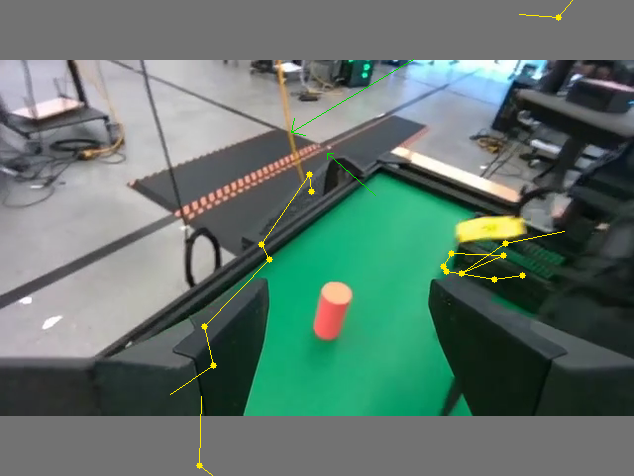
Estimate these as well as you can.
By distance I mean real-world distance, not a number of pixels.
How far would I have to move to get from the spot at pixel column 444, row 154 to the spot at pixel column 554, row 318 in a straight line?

around 121.4in

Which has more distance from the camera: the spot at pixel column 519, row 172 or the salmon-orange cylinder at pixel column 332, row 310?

the spot at pixel column 519, row 172

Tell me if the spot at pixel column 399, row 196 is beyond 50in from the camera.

no

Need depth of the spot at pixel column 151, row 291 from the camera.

around 54.8in

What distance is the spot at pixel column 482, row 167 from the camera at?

around 112.9in

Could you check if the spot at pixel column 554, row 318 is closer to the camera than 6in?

no

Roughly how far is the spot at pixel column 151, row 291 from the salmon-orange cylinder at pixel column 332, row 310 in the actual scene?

around 51.8in

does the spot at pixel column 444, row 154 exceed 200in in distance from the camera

no

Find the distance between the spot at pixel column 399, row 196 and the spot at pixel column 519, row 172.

around 113.7in

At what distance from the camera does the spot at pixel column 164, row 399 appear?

around 2.0in

